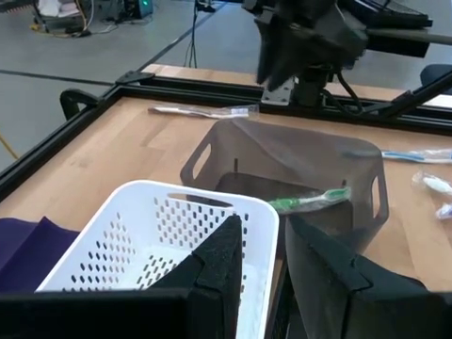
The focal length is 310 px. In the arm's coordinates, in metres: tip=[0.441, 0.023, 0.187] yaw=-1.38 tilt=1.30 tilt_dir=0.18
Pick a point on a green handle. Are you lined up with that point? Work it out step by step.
Green handle: pixel (311, 199)
Going straight down, the gripper lands: below the image
Offset right in the image ≈ 0.089 m
Offset up in the image ≈ 0.205 m
Image right, in the arm's axes = (cos(yaw), sin(yaw)) = (cos(-1.38), sin(-1.38)) = (0.190, -0.982)
Image up, in the arm's axes = (-sin(yaw), cos(yaw)) = (0.982, 0.190)
Move = offset right * image right + offset up * image up = 0.089 * (0.190, -0.982) + 0.205 * (0.982, 0.190) = (0.218, -0.048) m
Goal = tip + move = (0.441, 0.023) + (0.218, -0.048) = (0.659, -0.025) m
Distance to move = sqrt(0.218^2 + (-0.048)^2) = 0.223 m
Lined up (within 0.02 m)? 0.223 >= 0.02, so no
